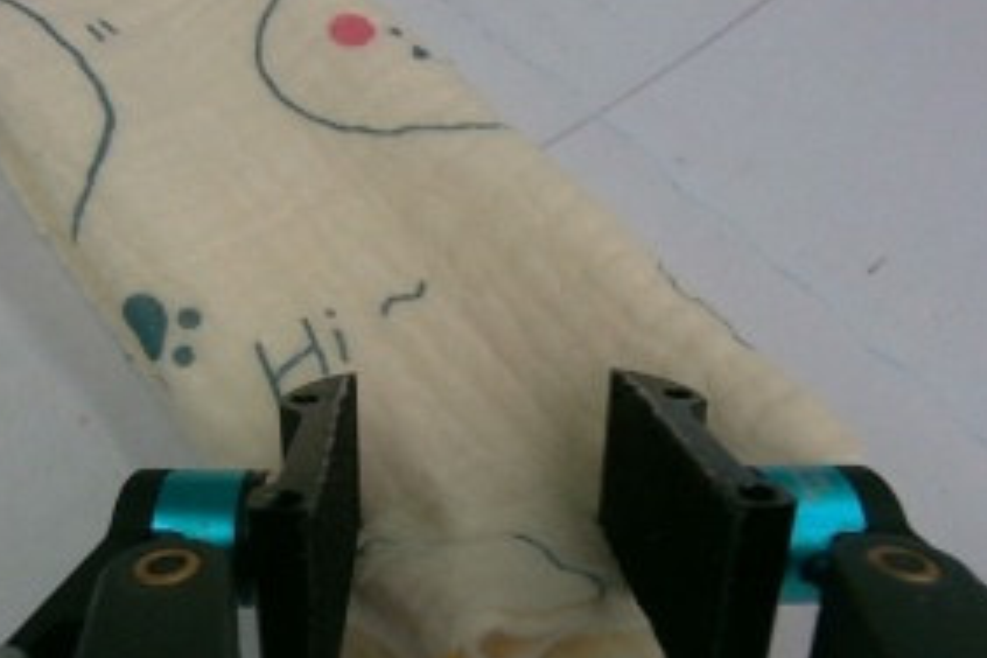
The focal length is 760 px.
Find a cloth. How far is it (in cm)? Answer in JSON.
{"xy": [309, 225], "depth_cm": 12.3}
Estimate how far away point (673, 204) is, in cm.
13.6
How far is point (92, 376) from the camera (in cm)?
12.7
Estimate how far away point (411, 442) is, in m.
0.101
